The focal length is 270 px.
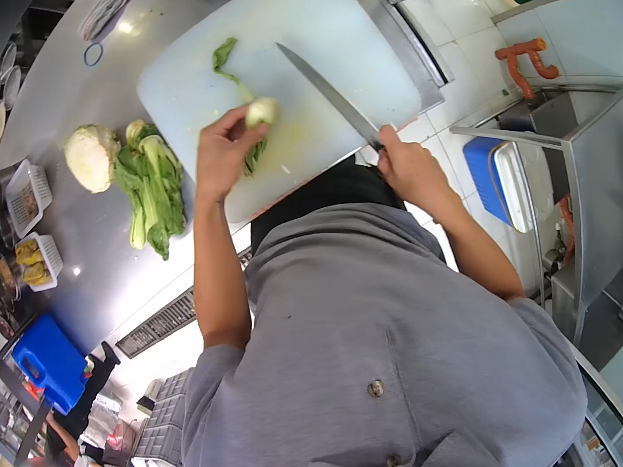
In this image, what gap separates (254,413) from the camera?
0.179 metres

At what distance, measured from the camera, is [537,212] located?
3.227 ft

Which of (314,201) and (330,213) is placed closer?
(330,213)

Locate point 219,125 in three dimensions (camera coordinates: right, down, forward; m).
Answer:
(-0.116, -0.135, 0.304)

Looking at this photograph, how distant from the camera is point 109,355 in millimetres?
1790

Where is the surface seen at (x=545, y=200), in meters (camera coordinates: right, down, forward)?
(1.151, -0.174, 0.945)

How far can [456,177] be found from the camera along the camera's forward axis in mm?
1306

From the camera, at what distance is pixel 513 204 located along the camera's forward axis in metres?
0.974

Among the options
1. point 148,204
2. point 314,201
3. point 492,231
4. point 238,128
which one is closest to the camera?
point 238,128

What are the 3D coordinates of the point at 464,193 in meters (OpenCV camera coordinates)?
(0.859, -0.233, 1.333)

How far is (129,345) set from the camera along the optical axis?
1.816 meters

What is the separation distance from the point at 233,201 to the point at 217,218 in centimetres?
10.3

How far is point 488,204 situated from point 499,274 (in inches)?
47.85

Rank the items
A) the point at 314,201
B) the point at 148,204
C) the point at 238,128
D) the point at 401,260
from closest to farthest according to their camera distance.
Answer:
the point at 401,260
the point at 238,128
the point at 148,204
the point at 314,201

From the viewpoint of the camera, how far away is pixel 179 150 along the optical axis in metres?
0.409

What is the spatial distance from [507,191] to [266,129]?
3.748 feet

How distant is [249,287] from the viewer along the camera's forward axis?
43.6 cm

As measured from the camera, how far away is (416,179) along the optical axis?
314 mm

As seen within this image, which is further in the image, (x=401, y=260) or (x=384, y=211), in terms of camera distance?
(x=384, y=211)

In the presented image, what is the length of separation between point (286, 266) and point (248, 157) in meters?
0.171

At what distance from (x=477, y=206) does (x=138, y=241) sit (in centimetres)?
160.3

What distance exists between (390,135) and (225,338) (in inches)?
14.43
